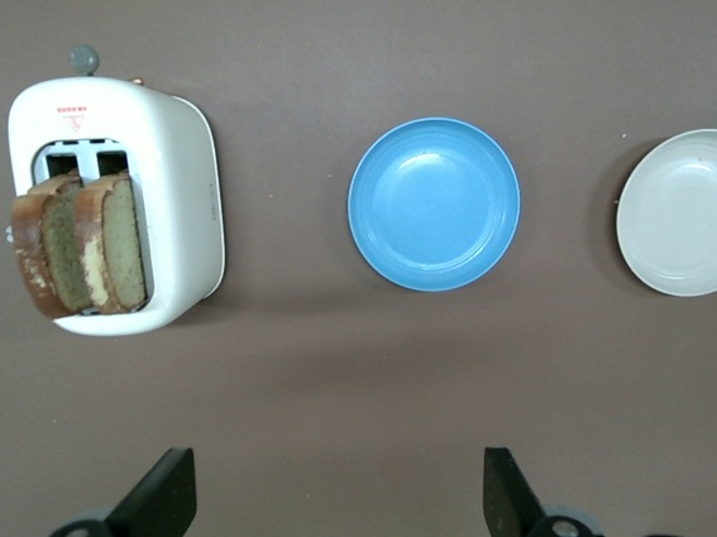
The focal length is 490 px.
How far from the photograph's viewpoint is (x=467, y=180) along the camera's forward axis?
0.574m

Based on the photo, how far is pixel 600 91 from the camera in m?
0.563

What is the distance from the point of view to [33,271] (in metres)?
0.358

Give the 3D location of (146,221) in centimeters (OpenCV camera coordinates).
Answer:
(-18.4, -4.1, 42.8)

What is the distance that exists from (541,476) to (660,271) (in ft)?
1.034

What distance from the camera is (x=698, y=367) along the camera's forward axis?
0.630 meters

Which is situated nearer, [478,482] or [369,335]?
[369,335]

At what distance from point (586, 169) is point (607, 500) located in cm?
45.8

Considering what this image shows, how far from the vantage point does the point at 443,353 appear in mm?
622

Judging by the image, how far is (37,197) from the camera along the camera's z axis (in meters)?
0.366

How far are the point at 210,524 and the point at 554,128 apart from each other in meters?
0.679

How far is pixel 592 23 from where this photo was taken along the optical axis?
549 mm

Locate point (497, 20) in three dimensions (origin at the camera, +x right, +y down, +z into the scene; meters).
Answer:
(0.157, -0.280, 0.547)

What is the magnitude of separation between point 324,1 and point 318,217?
0.784ft

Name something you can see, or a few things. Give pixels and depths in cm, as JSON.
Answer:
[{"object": "slices", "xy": [84, 247], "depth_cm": 35.4}]

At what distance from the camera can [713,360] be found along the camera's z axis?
2.060 feet

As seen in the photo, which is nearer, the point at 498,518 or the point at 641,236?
the point at 498,518
